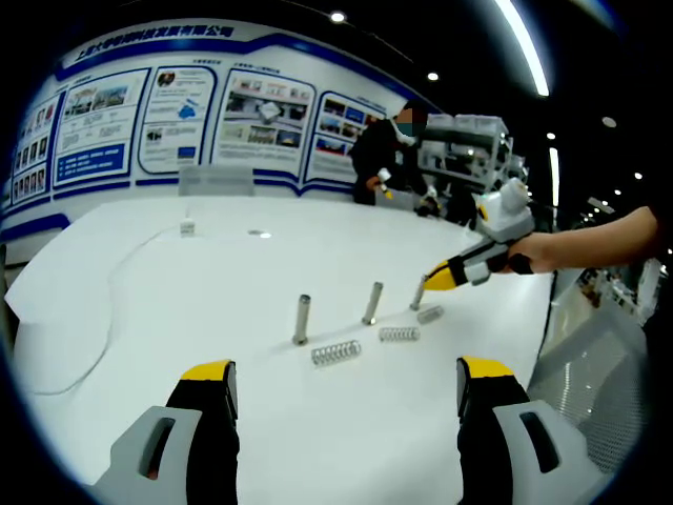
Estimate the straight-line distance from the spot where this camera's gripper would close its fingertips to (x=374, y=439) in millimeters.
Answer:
92

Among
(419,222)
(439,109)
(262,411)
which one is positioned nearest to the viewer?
(262,411)

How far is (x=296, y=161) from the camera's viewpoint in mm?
2155

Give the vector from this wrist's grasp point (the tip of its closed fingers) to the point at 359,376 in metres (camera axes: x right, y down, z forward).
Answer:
(0.013, 0.059, 0.083)

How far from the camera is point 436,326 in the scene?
0.299 meters

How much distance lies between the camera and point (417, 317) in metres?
0.313

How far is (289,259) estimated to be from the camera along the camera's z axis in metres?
0.425

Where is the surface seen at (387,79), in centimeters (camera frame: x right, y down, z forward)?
(58.9, -235.1, 220.5)

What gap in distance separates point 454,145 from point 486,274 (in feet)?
13.201

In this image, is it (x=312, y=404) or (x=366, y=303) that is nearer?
(x=312, y=404)

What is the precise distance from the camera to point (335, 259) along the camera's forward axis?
470 mm

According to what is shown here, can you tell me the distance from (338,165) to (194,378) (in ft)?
8.601

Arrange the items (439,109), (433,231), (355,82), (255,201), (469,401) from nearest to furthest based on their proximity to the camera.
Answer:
(469,401) → (255,201) → (433,231) → (355,82) → (439,109)

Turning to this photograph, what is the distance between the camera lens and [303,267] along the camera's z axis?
403 mm

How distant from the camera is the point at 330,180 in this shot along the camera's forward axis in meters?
2.477

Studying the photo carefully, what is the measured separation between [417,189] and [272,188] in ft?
4.715

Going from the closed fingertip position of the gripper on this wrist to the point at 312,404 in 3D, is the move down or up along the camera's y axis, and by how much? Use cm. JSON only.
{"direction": "down", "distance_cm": 6.7}

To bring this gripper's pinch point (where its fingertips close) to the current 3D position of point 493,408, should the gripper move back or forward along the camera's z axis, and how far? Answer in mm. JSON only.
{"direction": "back", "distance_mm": 65}

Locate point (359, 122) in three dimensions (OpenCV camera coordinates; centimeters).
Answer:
(19.4, -161.4, 231.2)

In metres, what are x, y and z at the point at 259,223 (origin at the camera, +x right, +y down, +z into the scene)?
(-0.240, -0.097, 0.601)

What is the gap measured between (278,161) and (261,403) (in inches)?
89.75

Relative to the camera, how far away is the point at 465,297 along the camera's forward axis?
40.8 cm

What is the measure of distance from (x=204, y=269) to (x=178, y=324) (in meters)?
0.138

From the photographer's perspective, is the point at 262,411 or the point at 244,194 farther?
the point at 244,194

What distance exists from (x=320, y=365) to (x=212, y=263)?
0.264 m

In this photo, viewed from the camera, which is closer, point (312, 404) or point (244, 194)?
point (312, 404)

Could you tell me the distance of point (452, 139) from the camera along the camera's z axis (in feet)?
7.898
